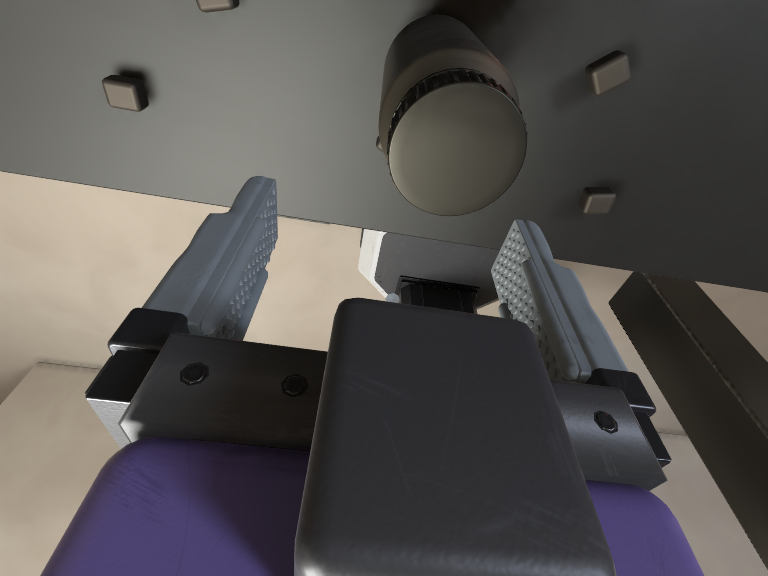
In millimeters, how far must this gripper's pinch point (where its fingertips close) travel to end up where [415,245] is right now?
885

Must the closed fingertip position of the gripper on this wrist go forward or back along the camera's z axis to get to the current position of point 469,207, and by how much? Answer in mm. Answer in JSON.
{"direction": "forward", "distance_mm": 36}

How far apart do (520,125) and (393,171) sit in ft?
0.196

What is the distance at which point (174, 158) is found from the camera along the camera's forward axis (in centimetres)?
34.7

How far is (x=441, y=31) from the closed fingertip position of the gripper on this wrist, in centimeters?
13.5

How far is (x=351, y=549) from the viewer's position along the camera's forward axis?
33mm

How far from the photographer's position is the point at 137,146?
34.0 cm

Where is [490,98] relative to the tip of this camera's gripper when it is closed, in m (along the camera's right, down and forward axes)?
(0.041, -0.055, 0.001)

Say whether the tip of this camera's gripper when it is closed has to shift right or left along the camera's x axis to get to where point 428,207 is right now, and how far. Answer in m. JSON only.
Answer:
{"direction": "right", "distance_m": 0.019}

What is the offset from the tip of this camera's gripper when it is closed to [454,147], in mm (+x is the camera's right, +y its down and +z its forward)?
(29, -40, 15)

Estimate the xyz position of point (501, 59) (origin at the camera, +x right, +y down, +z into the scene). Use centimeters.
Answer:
(9.0, -17.6, 28.7)

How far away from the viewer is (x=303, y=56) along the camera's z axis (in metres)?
0.289

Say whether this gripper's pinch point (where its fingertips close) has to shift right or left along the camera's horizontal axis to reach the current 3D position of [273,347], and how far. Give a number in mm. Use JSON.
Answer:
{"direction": "left", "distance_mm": 25}

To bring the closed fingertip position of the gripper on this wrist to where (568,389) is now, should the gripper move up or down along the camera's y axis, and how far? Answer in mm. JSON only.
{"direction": "down", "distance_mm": 46}

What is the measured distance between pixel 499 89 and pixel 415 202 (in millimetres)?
62

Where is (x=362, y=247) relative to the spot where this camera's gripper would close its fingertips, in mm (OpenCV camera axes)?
(-68, -96, 956)

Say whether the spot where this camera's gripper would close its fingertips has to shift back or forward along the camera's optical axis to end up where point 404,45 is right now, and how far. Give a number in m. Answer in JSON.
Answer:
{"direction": "forward", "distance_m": 0.067}

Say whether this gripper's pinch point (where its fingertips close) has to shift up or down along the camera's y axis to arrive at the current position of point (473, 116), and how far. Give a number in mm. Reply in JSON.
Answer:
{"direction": "up", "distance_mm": 50}

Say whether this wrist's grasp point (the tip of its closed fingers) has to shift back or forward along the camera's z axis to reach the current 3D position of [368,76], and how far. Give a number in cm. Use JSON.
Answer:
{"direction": "forward", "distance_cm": 14.1}

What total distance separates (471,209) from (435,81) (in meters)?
0.062
